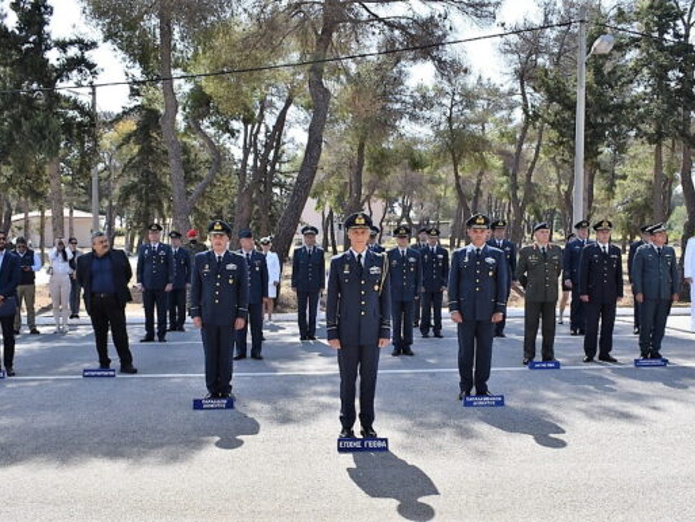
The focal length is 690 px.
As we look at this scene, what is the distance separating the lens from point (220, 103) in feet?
78.5

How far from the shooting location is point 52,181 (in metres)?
22.9

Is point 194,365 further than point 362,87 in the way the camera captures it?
No

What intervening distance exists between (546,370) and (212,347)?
4.55 m

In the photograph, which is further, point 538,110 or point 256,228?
point 256,228

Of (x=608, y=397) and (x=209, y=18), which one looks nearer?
(x=608, y=397)

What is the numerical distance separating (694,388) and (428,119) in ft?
73.3

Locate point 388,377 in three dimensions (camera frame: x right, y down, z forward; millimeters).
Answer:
(528, 1509, 8875)

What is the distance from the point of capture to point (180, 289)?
13.2 meters

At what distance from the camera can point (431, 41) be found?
18527 mm

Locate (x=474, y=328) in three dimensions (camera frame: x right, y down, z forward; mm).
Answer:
(1395, 741, 7485)

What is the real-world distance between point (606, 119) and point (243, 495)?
2118 centimetres

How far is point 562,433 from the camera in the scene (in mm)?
6264

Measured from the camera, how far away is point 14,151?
22.5 metres

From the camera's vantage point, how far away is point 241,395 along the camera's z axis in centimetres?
799

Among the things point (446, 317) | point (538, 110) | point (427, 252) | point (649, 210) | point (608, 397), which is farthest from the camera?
point (649, 210)

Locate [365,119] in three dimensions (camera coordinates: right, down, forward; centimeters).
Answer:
(68, -536, 2609)

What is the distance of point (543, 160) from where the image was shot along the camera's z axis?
43792 mm

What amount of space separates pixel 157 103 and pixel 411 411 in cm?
2350

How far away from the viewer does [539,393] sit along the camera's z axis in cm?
788

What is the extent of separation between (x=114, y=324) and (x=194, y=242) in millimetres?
5037

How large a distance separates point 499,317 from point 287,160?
127ft

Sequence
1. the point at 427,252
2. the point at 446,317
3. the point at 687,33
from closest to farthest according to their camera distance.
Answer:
the point at 427,252 → the point at 446,317 → the point at 687,33
